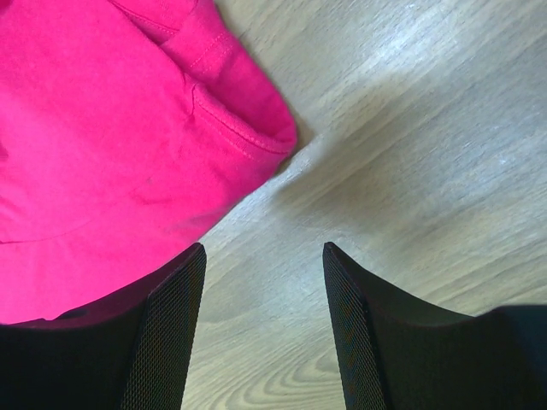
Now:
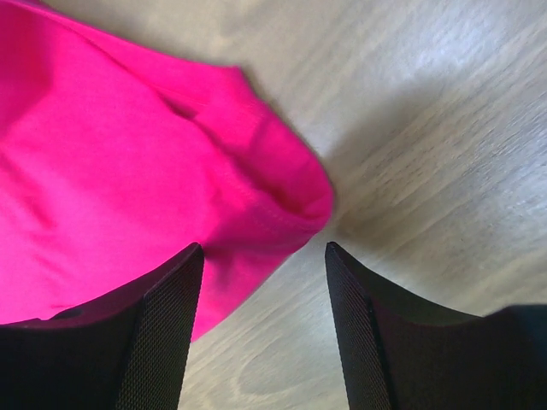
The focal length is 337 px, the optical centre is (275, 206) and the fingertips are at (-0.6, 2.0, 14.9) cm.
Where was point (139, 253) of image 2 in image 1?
[102, 184]
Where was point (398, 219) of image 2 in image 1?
[349, 150]
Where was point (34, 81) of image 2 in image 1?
out of view
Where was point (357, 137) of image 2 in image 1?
[318, 73]
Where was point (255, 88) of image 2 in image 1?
[225, 21]
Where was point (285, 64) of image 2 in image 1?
out of view
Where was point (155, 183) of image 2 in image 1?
[120, 109]
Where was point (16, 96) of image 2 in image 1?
out of view
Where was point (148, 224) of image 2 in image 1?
[112, 153]
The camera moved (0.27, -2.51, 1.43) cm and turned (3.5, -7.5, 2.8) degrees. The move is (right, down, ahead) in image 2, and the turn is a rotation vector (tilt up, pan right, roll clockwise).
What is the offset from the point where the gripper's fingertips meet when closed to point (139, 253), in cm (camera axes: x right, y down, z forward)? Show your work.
In image 1: (102, 184)
Lens distortion: small
With the camera's turn undone = (102, 184) rotated by (-3.5, 7.5, -2.8) degrees = (154, 212)
Disparity in y = 212 - 253 = -41 px
Pixels from centre = 212 - 206 = 6 px
Depth = (focal length · move down - pixels from centre · move ahead) / disparity = (337 · (-2.51) - 6 · 1.43) / (-41) = (-845.87 - 8.58) / (-41) = -854.45 / (-41) = 20.8 cm
Right of the camera = (x - centre x) · depth / focal length = (139 - 275) · 20.8 / 337 = -8.4 cm
Down from the camera = (y - centre y) · depth / focal length = (253 - 206) · 20.8 / 337 = 2.9 cm
From the fingertips = (right, down, depth) - fingertips = (-8.4, 2.9, 20.8) - (-0.6, 2.0, 14.9) = (-7.8, 0.9, 5.9) cm
Between the fingers? no
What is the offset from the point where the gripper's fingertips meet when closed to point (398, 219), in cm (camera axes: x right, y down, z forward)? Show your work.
In image 1: (349, 150)
Lens distortion: small
With the camera's turn undone = (349, 150) rotated by (-3.5, 7.5, -2.8) degrees = (394, 165)
Disparity in y = 165 - 219 = -54 px
Pixels from centre = 165 - 206 = -41 px
Depth = (focal length · move down - pixels from centre · move ahead) / disparity = (337 · (-2.51) - (-41) · 1.43) / (-54) = (-845.87 - (-58.63)) / (-54) = -787.24 / (-54) = 14.6 cm
Right of the camera = (x - centre x) · depth / focal length = (398 - 275) · 14.6 / 337 = 5.3 cm
Down from the camera = (y - centre y) · depth / focal length = (219 - 206) · 14.6 / 337 = 0.6 cm
From the fingertips = (right, down, depth) - fingertips = (5.3, 0.6, 14.6) - (-0.6, 2.0, 14.9) = (5.9, -1.4, -0.3) cm
Between the fingers? no
